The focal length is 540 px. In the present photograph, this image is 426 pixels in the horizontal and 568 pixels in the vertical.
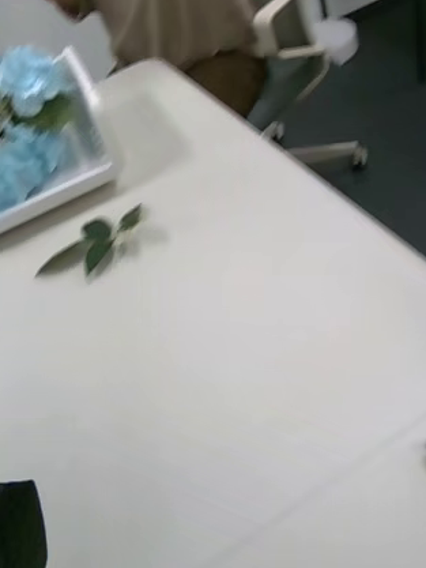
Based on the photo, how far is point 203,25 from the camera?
112.6cm

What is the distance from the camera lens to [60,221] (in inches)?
28.66

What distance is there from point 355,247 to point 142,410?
0.26m

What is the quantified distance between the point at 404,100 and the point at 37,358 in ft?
6.09

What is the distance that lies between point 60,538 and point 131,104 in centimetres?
70.2

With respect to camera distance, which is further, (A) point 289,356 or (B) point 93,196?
(B) point 93,196

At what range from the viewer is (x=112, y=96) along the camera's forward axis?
0.97 meters

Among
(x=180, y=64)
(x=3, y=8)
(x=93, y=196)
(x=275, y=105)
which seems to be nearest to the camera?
(x=93, y=196)

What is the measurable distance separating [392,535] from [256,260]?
28.8 cm

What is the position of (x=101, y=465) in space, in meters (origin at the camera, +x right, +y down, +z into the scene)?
(-0.091, 0.148, 0.459)

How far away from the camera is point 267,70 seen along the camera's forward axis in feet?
4.31

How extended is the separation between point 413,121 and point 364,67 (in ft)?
1.72

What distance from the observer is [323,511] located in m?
0.38

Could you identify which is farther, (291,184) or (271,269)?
(291,184)

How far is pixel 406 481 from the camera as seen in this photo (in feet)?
1.23

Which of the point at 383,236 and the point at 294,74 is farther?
the point at 294,74

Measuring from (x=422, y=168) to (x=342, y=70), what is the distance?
0.83m

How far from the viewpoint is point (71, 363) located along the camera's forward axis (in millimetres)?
546

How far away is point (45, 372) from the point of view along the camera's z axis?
548 mm

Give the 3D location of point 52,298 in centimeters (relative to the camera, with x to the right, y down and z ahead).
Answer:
(-18.3, 1.6, 62.3)

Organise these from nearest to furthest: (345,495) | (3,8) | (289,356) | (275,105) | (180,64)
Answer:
(345,495), (289,356), (180,64), (275,105), (3,8)

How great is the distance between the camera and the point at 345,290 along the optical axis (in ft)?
1.64

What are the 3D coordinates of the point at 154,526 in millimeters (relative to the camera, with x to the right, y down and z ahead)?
(-42, 176, 411)
